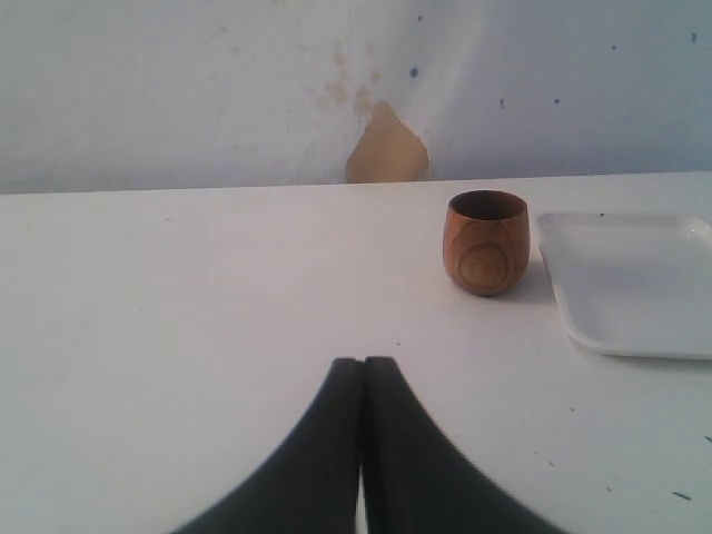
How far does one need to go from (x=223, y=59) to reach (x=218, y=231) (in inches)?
9.04

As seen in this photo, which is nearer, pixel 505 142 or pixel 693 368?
pixel 693 368

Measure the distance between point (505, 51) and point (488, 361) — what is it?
441 millimetres

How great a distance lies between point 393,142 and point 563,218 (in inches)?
9.92

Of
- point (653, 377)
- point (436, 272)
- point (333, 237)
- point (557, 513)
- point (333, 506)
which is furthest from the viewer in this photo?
point (333, 237)

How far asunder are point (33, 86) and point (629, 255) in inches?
28.75

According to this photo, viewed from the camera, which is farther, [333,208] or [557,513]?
[333,208]

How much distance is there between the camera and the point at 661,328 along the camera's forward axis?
42.7 centimetres

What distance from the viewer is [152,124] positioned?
2.399ft

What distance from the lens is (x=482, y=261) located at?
0.460 m

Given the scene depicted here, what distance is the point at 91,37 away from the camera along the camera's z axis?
682 mm

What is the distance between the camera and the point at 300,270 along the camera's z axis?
53.5 centimetres

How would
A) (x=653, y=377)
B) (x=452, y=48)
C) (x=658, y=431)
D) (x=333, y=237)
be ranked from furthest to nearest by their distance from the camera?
(x=452, y=48) > (x=333, y=237) > (x=653, y=377) > (x=658, y=431)

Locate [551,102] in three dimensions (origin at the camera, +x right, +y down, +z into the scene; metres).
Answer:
(0.255, -0.181, 0.716)

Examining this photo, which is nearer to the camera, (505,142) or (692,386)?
(692,386)

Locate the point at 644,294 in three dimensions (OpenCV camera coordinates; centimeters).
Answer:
(24.6, 4.4, 47.0)

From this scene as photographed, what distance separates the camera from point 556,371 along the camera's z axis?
1.284 ft

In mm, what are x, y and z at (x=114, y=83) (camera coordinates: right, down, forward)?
(-309, -203, 708)

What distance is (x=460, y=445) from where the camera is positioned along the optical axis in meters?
0.335

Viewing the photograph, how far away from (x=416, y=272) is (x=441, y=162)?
277 mm

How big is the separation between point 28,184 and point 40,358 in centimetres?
43.6

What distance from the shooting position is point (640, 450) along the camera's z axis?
0.326 meters

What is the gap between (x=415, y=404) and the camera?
9.3cm
